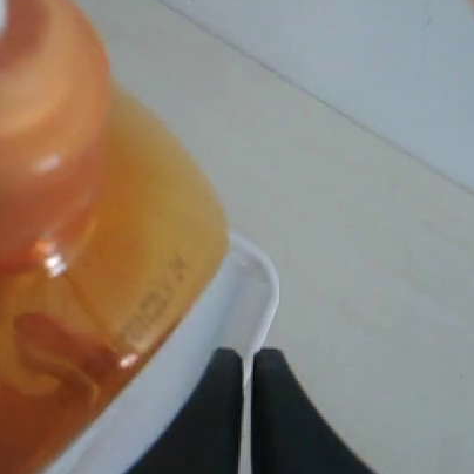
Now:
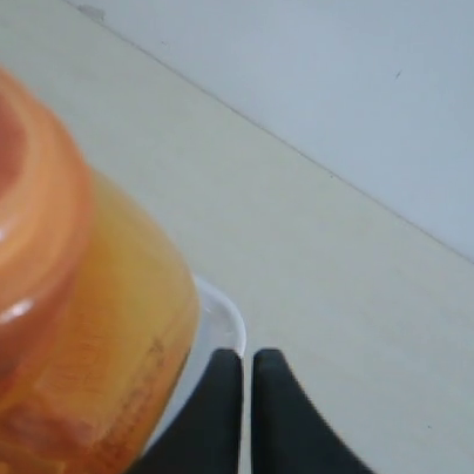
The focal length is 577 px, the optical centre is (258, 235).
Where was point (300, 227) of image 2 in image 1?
[331, 181]
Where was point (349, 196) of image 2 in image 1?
[380, 149]
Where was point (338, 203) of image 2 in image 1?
[369, 157]
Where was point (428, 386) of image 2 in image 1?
[461, 334]
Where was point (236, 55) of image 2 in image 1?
[263, 10]
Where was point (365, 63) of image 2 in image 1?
[394, 11]
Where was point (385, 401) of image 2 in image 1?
[417, 349]
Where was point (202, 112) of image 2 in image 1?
[231, 69]
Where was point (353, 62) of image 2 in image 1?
[382, 11]
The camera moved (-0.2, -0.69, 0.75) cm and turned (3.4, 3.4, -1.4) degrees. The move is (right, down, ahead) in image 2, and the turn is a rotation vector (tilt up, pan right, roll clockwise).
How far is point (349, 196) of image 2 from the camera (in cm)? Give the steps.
Same point in image 1: (380, 149)
Lens distortion: small
Corrected for the turn = (380, 149) rotated by (-3.4, -3.4, 1.4) degrees = (346, 187)
Shift in y = 187 - 196 = -9 px, too small to triangulate
Depth: about 44.6 cm
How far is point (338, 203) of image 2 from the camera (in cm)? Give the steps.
Same point in image 1: (369, 157)
Lens distortion: small
Corrected for the turn = (369, 157) rotated by (-3.4, -3.4, 1.4) degrees = (335, 194)
Shift in y = 194 - 203 = -9 px, too small to triangulate
Depth: about 43.6 cm
